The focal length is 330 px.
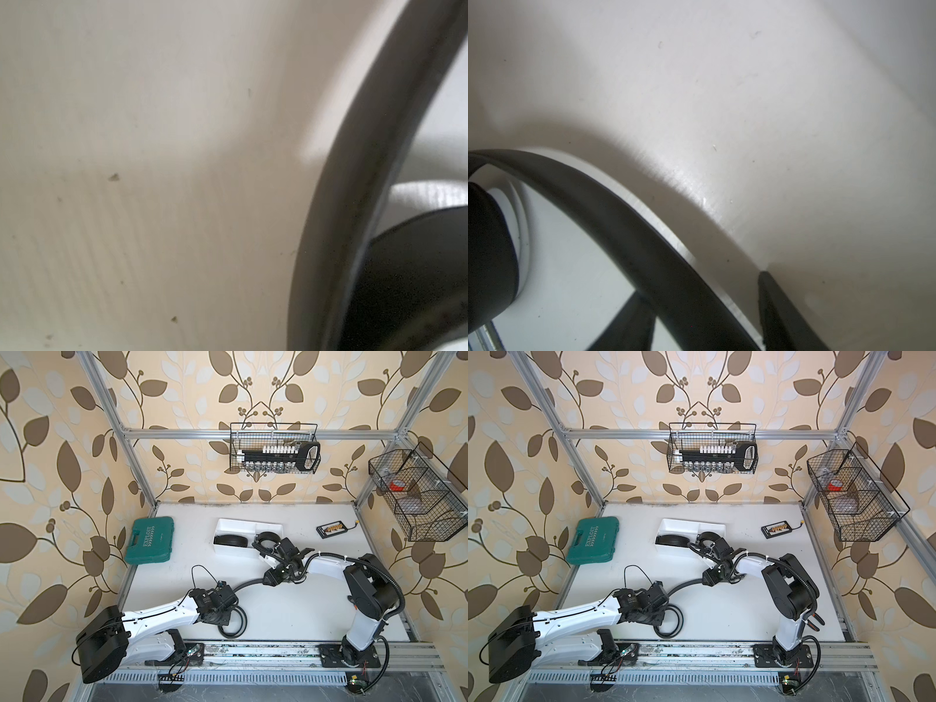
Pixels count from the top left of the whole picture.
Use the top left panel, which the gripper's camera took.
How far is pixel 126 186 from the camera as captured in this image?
0.332ft

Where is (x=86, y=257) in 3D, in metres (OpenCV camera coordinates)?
(-0.041, 0.023, 0.108)

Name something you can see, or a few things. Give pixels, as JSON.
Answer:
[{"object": "loose belt", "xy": [341, 211]}]

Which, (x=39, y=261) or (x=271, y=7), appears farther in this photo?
(x=39, y=261)

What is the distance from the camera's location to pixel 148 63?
93mm

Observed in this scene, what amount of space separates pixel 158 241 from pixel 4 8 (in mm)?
64

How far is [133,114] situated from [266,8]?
0.140ft

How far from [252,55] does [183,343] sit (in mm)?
85

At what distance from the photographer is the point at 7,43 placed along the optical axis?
9.9 cm

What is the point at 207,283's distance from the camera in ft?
0.341

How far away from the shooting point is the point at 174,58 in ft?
0.301

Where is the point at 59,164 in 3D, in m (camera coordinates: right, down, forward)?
(-0.044, -0.002, 0.103)

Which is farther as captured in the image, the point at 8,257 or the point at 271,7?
the point at 8,257

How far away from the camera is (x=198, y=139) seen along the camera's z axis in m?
0.095

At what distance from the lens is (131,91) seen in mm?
96

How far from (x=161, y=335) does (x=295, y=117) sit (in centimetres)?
7.6

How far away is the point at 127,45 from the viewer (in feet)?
0.307
